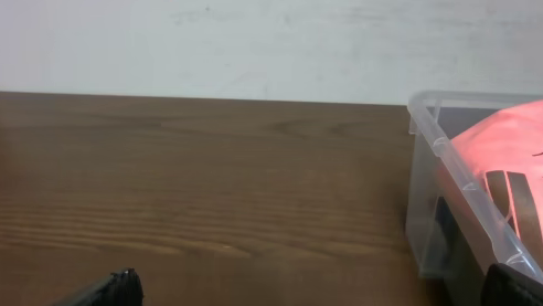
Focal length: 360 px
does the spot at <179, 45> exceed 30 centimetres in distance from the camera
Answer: Yes.
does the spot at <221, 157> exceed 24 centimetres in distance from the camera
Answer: Yes.
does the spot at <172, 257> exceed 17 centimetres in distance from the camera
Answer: Yes.
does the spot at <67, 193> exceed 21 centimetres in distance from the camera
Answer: Yes.
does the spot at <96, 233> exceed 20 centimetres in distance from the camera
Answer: Yes.
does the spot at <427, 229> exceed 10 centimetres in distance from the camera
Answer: Yes.
